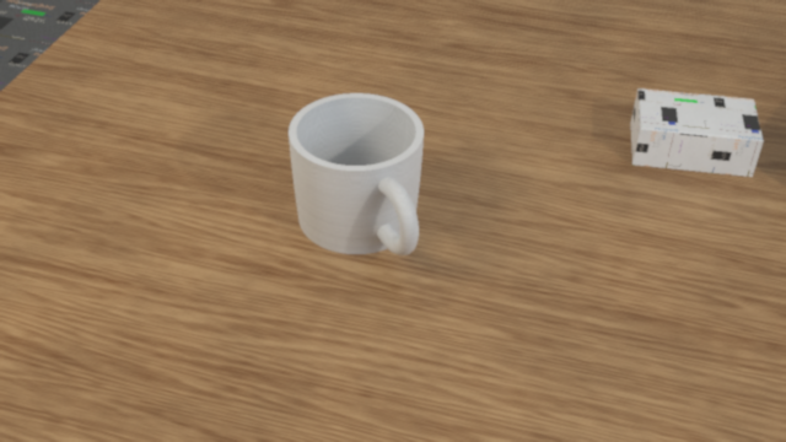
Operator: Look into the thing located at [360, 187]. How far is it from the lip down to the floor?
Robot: Around 59mm
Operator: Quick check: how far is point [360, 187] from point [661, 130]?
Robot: Around 206mm
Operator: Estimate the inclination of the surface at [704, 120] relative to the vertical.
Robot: Around 90 deg
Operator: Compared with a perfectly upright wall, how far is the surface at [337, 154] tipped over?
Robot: Around 3 deg
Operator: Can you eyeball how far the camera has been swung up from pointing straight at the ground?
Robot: Around 50 deg
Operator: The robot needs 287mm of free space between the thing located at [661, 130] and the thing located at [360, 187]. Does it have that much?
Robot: No
